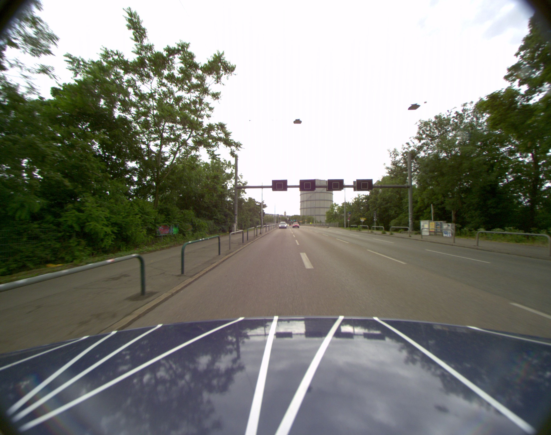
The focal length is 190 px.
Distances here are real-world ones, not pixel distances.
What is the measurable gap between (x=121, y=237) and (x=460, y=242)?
2076cm

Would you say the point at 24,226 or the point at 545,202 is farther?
the point at 545,202

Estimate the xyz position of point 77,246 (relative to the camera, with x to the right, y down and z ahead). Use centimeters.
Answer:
(-748, 99, 727)

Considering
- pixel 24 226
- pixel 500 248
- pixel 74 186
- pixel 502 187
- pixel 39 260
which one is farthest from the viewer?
pixel 502 187

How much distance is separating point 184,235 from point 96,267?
7.83 m

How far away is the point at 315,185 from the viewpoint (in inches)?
858

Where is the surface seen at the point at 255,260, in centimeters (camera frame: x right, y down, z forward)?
(-90, 171, 808)

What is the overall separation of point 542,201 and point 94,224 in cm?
4457

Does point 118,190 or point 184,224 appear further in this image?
point 184,224

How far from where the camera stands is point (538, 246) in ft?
38.2

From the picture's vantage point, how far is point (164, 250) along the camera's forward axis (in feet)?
33.3

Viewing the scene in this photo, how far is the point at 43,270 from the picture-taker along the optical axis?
6311 mm

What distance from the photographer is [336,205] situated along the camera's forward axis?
219 ft

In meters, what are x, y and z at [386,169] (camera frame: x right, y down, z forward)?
(14.91, -6.74, 26.17)

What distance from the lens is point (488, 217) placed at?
2419 centimetres

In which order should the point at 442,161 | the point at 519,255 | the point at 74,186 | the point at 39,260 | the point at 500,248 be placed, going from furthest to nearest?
1. the point at 442,161
2. the point at 500,248
3. the point at 519,255
4. the point at 74,186
5. the point at 39,260

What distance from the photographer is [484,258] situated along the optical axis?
8.65 meters

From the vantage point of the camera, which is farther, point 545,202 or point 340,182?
point 545,202

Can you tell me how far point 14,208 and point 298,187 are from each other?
19903 mm

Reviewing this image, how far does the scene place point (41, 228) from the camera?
7.19 metres

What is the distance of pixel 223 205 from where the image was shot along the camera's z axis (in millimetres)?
21396

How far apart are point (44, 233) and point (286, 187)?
1820 centimetres

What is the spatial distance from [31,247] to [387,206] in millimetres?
43737
